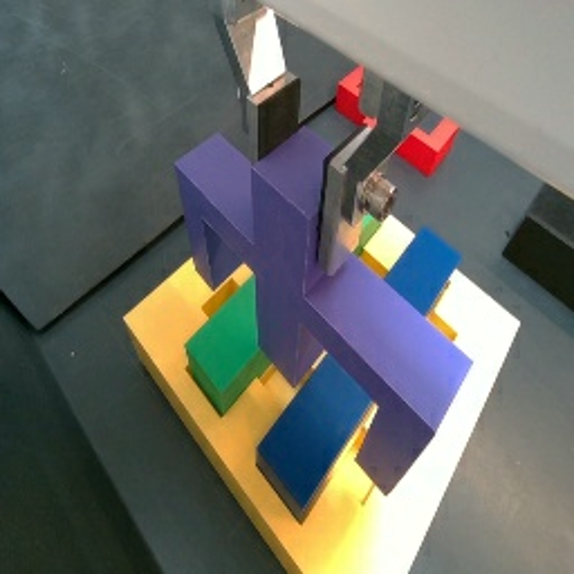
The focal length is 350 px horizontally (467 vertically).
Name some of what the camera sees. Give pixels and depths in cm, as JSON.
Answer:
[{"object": "matte purple block", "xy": [315, 281], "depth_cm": 15.0}, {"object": "large flat yellow slotted board", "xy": [180, 359], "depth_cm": 25.6}]

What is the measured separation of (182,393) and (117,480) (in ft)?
0.27

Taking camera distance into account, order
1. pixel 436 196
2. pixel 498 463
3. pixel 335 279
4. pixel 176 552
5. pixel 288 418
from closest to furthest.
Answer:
pixel 335 279
pixel 288 418
pixel 176 552
pixel 498 463
pixel 436 196

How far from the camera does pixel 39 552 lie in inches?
6.03

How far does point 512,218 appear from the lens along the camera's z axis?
431mm

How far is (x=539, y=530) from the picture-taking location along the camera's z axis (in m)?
0.27

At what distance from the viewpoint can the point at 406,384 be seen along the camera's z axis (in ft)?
0.43

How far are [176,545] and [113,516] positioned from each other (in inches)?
1.83

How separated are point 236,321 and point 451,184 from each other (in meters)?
0.35

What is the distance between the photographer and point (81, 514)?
20.3 cm

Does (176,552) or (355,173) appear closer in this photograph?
(355,173)

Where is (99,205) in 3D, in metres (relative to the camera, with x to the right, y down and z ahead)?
(-0.173, -0.061, 0.334)

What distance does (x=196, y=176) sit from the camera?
0.18m

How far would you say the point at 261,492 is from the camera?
0.722ft

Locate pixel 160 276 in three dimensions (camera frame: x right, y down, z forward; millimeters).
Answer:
(-121, -10, 354)

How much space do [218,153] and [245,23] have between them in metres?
0.08

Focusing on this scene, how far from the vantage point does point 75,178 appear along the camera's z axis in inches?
12.64

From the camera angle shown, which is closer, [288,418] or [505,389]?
[288,418]
